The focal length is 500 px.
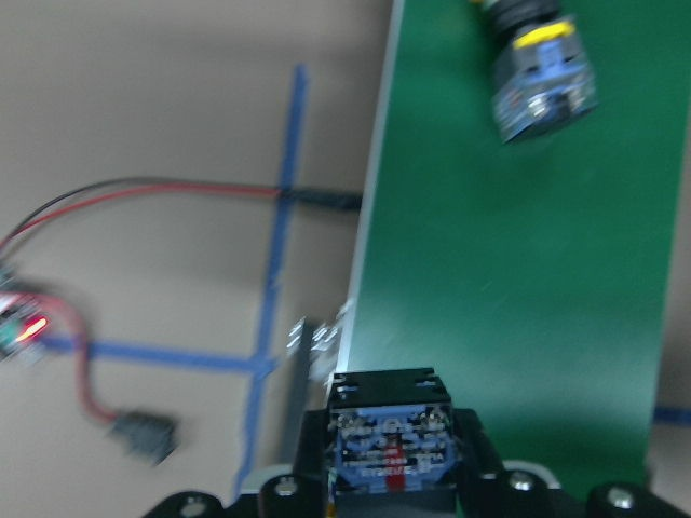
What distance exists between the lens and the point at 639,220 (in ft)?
0.86

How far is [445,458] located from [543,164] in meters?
0.18

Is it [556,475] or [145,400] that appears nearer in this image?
[556,475]

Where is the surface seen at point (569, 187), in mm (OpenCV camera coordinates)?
(116, -39, 262)

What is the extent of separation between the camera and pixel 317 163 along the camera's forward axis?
1.125ft

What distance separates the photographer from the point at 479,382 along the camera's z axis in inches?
10.03

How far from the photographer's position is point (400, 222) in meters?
0.26

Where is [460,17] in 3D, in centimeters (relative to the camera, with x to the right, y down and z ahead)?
(5.9, -12.7, 26.2)

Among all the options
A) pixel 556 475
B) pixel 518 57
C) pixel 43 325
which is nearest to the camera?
pixel 518 57

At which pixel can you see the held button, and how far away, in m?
[389,459], 0.137 m

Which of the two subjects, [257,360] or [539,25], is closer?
[539,25]

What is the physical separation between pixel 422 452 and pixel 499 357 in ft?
0.43

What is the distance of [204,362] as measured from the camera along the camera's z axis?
0.34 m

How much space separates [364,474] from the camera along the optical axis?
0.447ft

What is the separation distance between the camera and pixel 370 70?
345 mm

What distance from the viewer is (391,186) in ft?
0.85

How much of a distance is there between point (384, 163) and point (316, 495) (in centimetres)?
18.2

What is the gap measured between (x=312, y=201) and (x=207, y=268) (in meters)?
0.09
